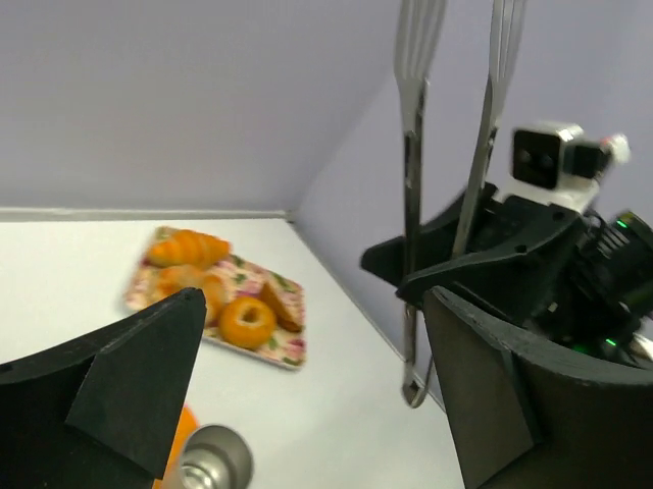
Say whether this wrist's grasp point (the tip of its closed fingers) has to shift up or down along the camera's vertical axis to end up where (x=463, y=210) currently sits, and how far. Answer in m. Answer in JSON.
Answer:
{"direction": "up", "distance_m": 0.044}

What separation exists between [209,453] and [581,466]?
443 millimetres

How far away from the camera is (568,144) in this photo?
26.3 centimetres

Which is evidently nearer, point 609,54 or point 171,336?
point 171,336

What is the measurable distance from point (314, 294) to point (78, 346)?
2.470 feet

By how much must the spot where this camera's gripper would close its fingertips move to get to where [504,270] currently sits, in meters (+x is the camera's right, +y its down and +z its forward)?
(0.112, -0.004, 0.092)

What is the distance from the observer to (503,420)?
0.274ft

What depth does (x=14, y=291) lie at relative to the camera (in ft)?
1.566

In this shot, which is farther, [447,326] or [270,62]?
[270,62]

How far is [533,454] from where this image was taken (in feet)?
0.235

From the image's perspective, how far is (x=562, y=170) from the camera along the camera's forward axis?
27.1cm

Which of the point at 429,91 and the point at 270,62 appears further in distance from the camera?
the point at 429,91

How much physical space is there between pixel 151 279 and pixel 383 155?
564 mm

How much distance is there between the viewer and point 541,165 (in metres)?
0.282

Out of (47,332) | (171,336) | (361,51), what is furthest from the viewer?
(361,51)

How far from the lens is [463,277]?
23.3cm

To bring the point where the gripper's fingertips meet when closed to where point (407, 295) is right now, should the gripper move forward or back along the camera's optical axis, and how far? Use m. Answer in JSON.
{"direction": "forward", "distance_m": 0.072}

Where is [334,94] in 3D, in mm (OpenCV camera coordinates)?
(10, -325, 829)

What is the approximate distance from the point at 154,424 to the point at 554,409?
0.321 feet

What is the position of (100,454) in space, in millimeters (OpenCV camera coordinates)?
(-49, 44, 84)

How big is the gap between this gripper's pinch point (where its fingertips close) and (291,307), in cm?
61.9

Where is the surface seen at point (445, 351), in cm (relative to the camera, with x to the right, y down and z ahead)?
(3.7, 3.2, 12.6)

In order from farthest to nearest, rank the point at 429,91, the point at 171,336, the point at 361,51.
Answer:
1. the point at 429,91
2. the point at 361,51
3. the point at 171,336

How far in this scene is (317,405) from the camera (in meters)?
0.621

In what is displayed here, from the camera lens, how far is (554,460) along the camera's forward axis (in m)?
0.067

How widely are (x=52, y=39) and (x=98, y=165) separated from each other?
19.6 centimetres

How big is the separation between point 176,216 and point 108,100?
0.263 meters
